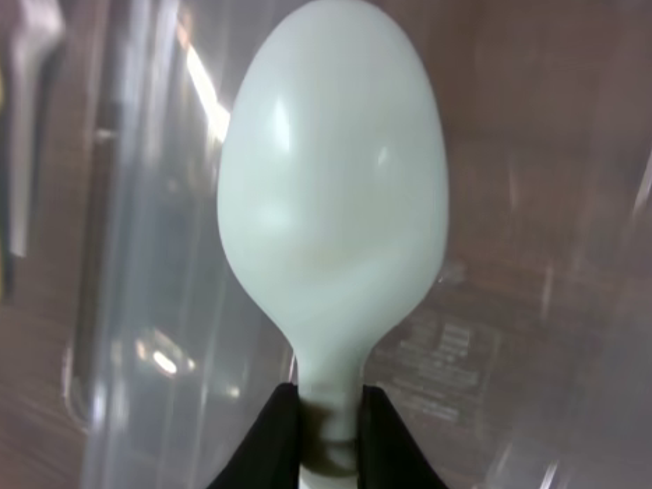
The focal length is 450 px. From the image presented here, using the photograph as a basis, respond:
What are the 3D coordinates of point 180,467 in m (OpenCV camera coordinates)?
(-0.076, 0.116, 0.237)

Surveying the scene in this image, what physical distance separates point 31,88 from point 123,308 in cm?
12.9

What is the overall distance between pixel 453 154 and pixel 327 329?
11.4 centimetres

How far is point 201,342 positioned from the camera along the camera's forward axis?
22.3 cm

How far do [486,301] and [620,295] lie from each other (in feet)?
0.151

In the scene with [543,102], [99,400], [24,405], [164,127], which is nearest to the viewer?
[543,102]

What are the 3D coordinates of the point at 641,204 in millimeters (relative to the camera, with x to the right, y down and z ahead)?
(110, -14, 156)

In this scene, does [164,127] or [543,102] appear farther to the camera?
[164,127]

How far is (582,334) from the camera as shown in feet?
0.546

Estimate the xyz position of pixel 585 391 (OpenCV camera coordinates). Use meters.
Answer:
(0.097, 0.055, 0.168)

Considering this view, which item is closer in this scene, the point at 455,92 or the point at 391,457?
the point at 391,457

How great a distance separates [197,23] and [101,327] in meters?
0.164

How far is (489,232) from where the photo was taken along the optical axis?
0.569 feet

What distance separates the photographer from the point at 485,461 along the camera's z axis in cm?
18.3

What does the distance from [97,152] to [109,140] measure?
1.1cm

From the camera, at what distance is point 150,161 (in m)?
0.222

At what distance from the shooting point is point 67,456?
26.5 centimetres

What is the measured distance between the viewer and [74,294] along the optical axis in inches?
9.80

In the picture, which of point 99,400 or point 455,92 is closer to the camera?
point 455,92

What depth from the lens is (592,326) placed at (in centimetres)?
16.5

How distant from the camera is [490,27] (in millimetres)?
165

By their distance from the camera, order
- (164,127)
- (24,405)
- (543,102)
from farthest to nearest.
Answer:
(24,405) > (164,127) > (543,102)

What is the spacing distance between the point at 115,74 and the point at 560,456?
0.858ft
